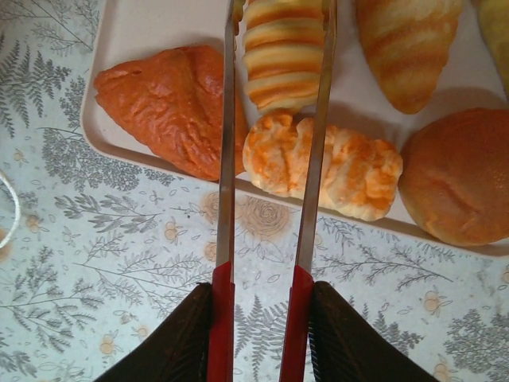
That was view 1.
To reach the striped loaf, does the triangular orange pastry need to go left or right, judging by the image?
Right.
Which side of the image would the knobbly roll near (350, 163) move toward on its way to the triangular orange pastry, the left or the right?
Left.
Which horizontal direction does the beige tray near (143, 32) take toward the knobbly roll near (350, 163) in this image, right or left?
Right.
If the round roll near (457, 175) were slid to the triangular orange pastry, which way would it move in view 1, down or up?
Up.
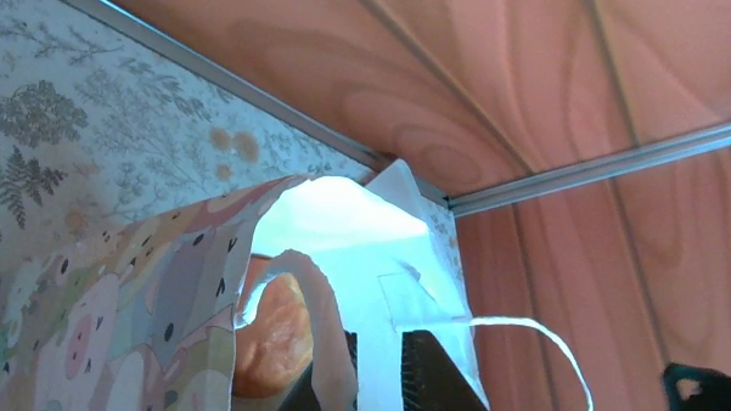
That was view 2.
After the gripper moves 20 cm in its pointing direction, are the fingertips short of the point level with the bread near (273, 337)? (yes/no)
No.
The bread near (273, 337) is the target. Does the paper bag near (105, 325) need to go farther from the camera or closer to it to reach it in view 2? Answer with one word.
Farther.
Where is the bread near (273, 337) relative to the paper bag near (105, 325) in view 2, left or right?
Right.
